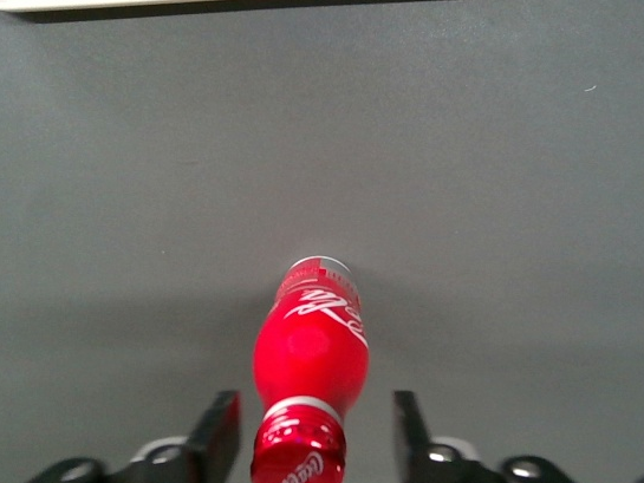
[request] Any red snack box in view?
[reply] No.
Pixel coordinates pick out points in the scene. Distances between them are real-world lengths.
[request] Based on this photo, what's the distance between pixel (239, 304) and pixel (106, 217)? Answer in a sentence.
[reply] In the real scene, pixel (239, 304) and pixel (106, 217) are separated by 10.2 cm, point to point.
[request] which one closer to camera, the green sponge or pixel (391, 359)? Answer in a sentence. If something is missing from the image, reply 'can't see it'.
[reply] can't see it
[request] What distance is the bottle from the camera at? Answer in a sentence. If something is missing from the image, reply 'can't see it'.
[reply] As far as I can tell, the bottle is 16.4 cm from the camera.
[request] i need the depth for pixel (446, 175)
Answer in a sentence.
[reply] From the lens, pixel (446, 175) is about 29.3 cm away.
